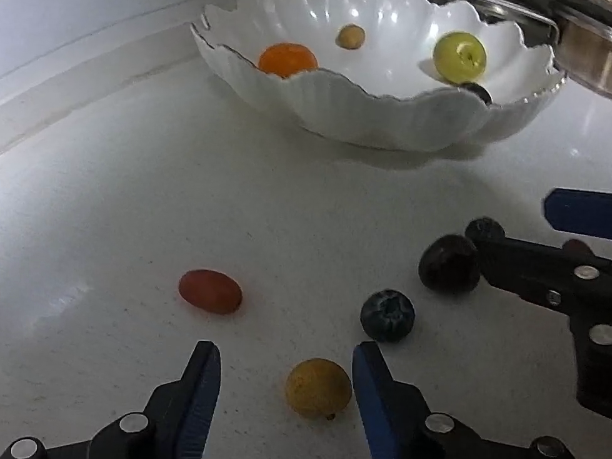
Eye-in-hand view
If the picture stays fixed, which way must the frame move to put the white scalloped bowl at (402, 27) in the centre, left or right?
Right.

Which way does the dark fruit at (447, 266) travel if it's shoved inward, toward the photo's middle, right or left?
Left.

